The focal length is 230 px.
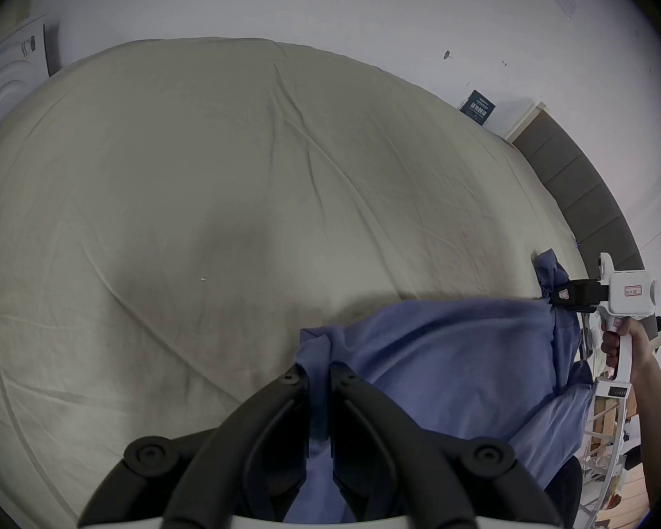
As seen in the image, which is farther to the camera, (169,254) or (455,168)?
(455,168)

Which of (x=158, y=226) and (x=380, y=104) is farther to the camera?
(x=380, y=104)

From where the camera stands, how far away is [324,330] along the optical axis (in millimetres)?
121

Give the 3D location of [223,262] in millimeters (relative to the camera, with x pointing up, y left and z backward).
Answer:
(1, 68, -133)

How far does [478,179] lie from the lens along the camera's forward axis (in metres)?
0.347

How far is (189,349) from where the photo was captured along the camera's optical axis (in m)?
0.105

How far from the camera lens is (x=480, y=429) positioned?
13.4 centimetres

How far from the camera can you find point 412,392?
0.129m

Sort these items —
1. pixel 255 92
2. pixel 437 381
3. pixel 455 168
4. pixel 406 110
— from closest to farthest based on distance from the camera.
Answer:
pixel 437 381
pixel 255 92
pixel 455 168
pixel 406 110

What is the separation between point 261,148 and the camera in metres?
0.188

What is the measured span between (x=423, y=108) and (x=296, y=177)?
495mm

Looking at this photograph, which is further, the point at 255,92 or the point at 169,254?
the point at 255,92

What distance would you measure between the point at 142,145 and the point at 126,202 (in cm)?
7.6

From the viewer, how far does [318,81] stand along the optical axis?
1.039 feet

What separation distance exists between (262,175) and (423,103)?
574 millimetres

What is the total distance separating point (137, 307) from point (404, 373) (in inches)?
6.81

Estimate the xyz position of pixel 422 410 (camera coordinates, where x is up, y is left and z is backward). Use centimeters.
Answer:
(-10.0, -6.4, -12.7)

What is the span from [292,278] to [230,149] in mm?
135

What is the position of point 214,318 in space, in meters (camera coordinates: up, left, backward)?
(-0.032, 0.067, -0.117)

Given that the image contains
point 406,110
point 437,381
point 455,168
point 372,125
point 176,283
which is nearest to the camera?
point 176,283

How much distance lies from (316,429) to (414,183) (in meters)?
0.257

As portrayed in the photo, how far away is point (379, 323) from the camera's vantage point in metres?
0.138

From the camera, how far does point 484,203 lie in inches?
12.20
